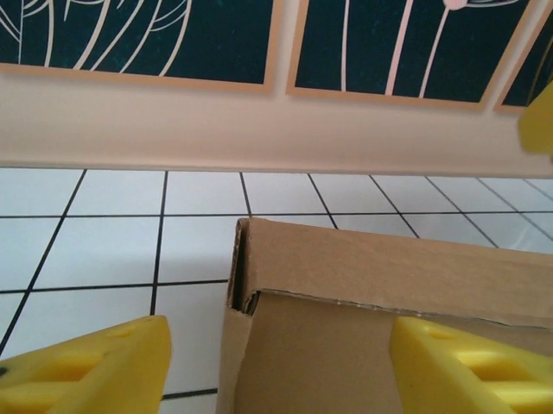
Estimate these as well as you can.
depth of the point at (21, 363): 6.7 cm
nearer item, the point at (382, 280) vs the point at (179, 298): The point at (382, 280)
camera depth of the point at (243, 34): 41.7 cm
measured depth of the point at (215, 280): 31.6 cm
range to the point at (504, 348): 7.2 cm
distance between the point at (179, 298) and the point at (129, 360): 23.5 cm
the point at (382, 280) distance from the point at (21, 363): 10.9 cm
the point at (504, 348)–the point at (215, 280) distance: 26.8 cm
